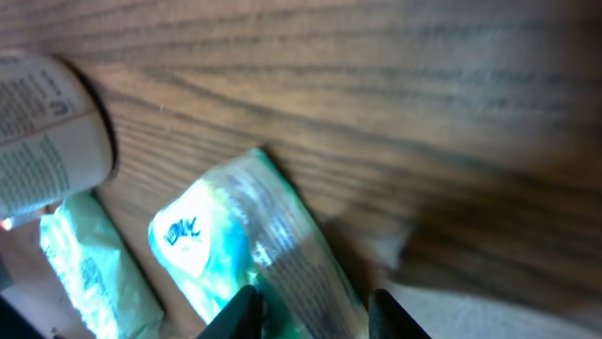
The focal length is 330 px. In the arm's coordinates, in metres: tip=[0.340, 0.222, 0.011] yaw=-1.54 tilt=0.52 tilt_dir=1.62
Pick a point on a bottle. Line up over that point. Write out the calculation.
Bottle: at (54, 138)
Where the gripper would land: (332, 292)
Offset right in the picture ≈ -0.126 m
Offset up in the picture ≈ 0.030 m
Picture right, in the arm's axes = (cos(yaw), sin(yaw)) = (cos(-1.54), sin(-1.54)) = (0.031, -1.000)
Picture up, in the arm's axes = (-sin(yaw), cos(yaw)) = (1.000, 0.031)
Move = offset right × picture right + offset up × picture up = -0.126 × (0.031, -1.000) + 0.030 × (1.000, 0.031) = (0.026, 0.127) m
Goal = tip + move = (0.340, 0.222) + (0.026, 0.127) = (0.366, 0.349) m
Length of the move = √(0.026² + 0.127²) = 0.130 m
Lined up before moving (within 0.02 m)? 0.130 ≥ 0.02, so no
